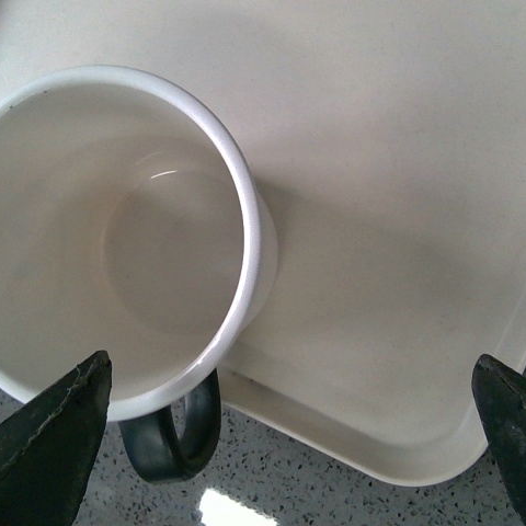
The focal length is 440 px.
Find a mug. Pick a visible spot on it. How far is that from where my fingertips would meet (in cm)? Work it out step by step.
Where the fingertips would meet: at (291, 366), depth ≈ 10.0 cm
Mug: at (104, 221), depth ≈ 19.6 cm
Ahead = object depth - fingertip depth = 19.6 - 10.0 = 9.6 cm
Right of the fingertips ≈ -7.7 cm
Down from the fingertips ≈ -4.3 cm
Total distance = sqrt(ahead^2 + right^2 + down^2) = sqrt(9.6^2 + (-7.7)^2 + (-4.3)^2) = 13.0 cm
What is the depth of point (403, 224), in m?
0.185
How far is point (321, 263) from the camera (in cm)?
18.9
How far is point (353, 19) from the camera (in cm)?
18.9
